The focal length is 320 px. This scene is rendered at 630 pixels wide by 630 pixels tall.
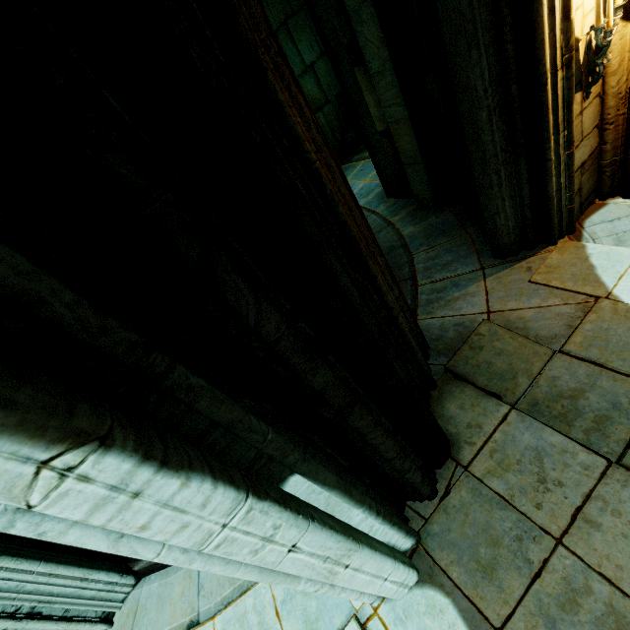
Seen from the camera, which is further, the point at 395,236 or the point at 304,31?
the point at 304,31

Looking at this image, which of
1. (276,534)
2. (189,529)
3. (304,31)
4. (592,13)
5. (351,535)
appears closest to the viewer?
(189,529)

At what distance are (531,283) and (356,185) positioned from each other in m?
5.80

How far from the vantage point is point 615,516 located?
238 centimetres

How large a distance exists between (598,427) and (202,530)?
3.31 m

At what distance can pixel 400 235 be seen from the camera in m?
6.10

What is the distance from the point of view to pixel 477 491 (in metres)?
2.91

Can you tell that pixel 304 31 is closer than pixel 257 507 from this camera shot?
No

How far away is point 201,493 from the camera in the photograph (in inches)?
45.6

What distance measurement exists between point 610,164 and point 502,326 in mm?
2443

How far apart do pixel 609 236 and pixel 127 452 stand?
208 inches

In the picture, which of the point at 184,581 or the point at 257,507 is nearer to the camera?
the point at 257,507

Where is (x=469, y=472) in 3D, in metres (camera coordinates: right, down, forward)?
(1.48, 1.52, 3.04)

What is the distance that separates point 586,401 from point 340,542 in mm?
2671

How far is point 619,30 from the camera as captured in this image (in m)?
3.05

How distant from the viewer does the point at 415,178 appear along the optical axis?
596 cm

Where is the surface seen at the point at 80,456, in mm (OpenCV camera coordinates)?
(-659, 397, 884)

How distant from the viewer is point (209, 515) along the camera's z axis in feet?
3.97

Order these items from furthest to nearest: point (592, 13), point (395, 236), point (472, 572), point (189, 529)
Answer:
point (395, 236), point (592, 13), point (472, 572), point (189, 529)

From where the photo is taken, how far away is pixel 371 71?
493cm

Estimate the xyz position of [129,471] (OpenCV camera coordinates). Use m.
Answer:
(-0.58, 0.48, 0.98)

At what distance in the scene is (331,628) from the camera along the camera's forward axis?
9.25 feet

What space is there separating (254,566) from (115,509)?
3.61 feet
